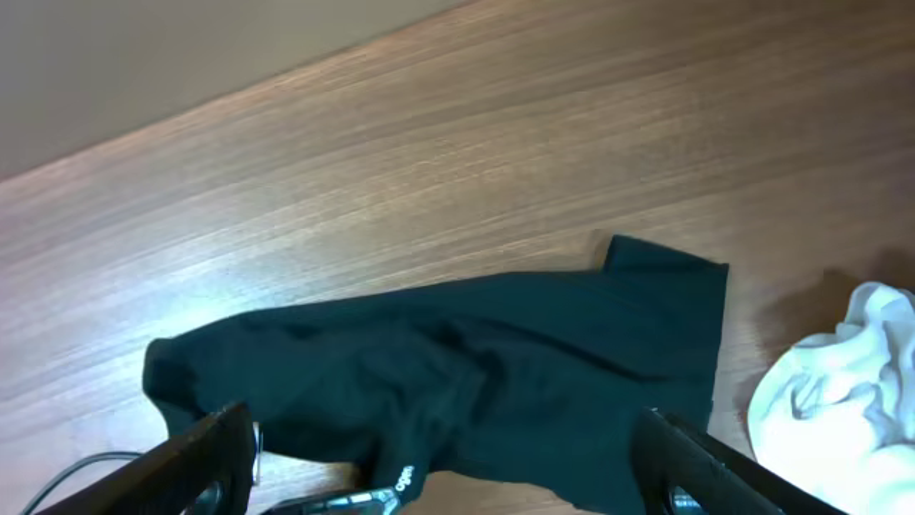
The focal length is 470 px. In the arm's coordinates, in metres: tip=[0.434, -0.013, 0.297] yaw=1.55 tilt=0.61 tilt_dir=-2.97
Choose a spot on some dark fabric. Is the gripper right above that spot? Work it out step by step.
Dark fabric: pixel (483, 378)
Where the gripper would land: (500, 360)
Offset right in the image ≈ -0.014 m
Offset up in the image ≈ -0.015 m
Image right, in the arm's axes = (cos(yaw), sin(yaw)) = (cos(1.55), sin(1.55)) = (0.021, 1.000)
Image up, in the arm's axes = (-sin(yaw), cos(yaw)) = (-1.000, 0.021)
Move = offset right × image right + offset up × image up = -0.014 × (0.021, 1.000) + (-0.015) × (-1.000, 0.021) = (0.015, -0.014) m
New position = tip + move = (0.434, -0.013) + (0.015, -0.014) = (0.449, -0.027) m
Length of the move = √(0.015² + (-0.014)²) = 0.021 m
Lined up (within 0.02 m)? 0.021 ≥ 0.02, so no
